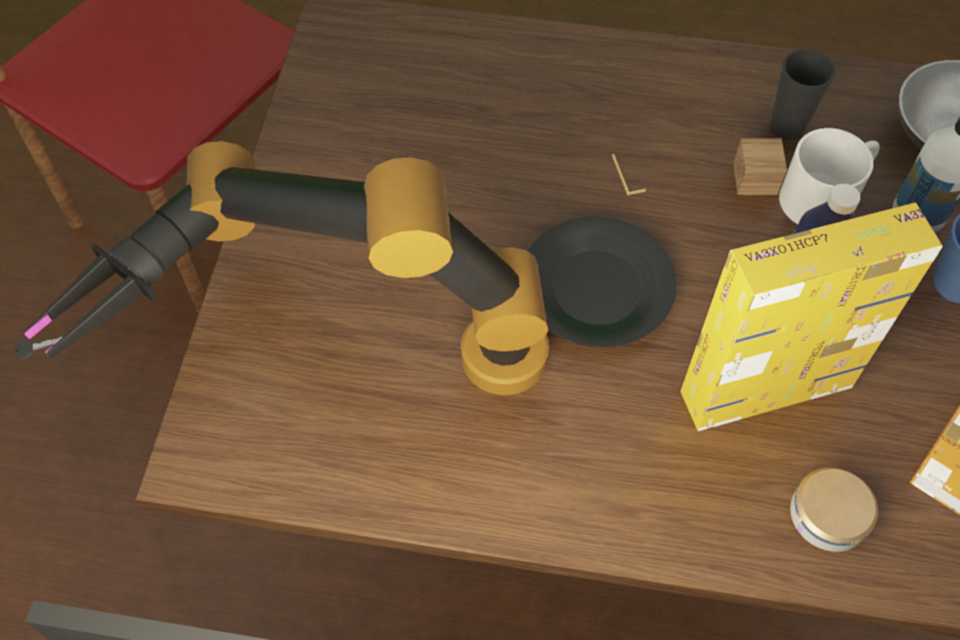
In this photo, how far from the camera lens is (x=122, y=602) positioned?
6.550 feet

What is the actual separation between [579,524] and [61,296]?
0.605 metres

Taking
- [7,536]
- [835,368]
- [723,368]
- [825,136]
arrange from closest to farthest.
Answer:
[723,368], [835,368], [825,136], [7,536]

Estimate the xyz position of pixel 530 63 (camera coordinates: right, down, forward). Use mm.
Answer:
(70, -354, 1528)

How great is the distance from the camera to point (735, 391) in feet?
3.866

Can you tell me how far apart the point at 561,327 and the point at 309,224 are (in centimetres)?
34.4

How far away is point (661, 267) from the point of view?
4.390 feet

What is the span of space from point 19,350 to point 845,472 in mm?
881

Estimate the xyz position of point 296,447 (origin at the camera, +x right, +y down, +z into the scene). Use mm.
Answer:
(-204, 142, 1235)

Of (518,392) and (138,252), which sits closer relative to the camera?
(138,252)

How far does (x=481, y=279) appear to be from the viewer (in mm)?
1097

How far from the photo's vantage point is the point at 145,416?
218.4 cm

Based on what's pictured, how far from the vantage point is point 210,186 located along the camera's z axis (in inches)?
47.62

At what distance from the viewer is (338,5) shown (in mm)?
1583

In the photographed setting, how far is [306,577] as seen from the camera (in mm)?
2021

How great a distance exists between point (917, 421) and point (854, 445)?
8.2cm

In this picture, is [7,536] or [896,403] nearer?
[896,403]
